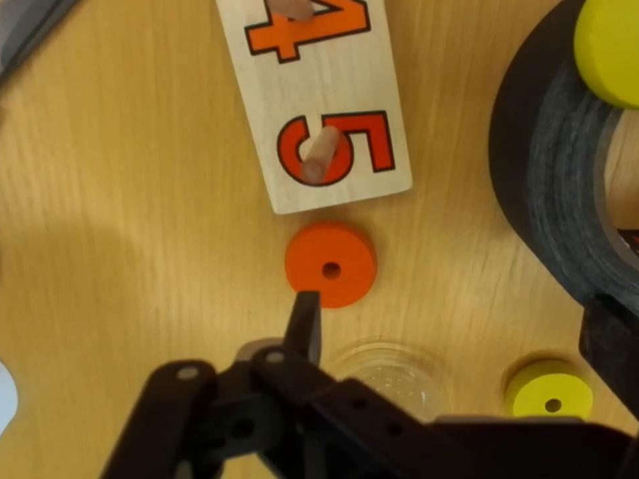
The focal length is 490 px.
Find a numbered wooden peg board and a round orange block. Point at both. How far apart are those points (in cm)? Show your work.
Numbered wooden peg board: at (315, 70), depth ≈ 16.3 cm
Round orange block: at (329, 261), depth ≈ 19.5 cm
Difference in the image plane ≈ 6.5 cm
Depth difference = 19.5 - 16.3 = 3.2 cm
Total distance = sqrt(difference in the image plane^2 + depth difference^2) = sqrt(6.5^2 + 3.2^2) = 7.2 cm
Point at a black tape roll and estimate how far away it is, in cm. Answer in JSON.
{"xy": [554, 122], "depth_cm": 13.0}
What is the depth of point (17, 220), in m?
0.194
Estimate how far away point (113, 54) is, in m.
0.172
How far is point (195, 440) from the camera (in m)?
0.094
